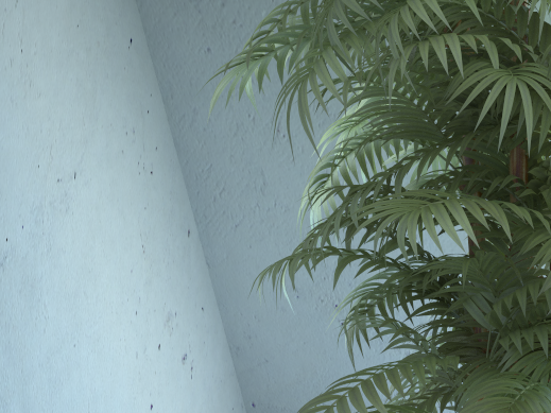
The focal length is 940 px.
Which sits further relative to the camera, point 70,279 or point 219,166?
point 219,166

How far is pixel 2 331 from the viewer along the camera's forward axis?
6.33ft

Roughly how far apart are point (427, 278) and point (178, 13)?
1.29 m

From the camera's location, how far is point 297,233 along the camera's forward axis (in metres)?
2.76

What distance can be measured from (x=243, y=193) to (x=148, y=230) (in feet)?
1.08

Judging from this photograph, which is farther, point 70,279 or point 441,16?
point 70,279

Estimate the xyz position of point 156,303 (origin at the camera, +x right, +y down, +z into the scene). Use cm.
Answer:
(-33, 27, 260)

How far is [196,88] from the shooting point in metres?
2.59

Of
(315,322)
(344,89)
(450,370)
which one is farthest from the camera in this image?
(315,322)

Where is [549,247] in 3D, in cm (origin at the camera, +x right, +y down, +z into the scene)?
(34, 5, 118)

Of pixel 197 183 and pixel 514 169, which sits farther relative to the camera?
pixel 197 183

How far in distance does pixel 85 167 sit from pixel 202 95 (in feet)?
1.57

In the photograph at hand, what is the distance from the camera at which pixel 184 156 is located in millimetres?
2724

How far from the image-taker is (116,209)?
2384 millimetres

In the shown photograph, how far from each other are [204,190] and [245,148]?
21 cm

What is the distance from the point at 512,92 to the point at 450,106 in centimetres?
30

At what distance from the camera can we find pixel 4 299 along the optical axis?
1.94 meters

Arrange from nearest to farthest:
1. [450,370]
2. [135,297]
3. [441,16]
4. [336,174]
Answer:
1. [441,16]
2. [450,370]
3. [336,174]
4. [135,297]

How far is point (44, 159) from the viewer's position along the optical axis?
6.83 ft

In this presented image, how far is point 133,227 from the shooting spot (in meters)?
2.47

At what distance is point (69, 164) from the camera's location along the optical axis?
7.15ft

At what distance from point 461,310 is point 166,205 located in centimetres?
130

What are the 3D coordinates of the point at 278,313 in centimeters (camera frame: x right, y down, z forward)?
(1, 34, 295)
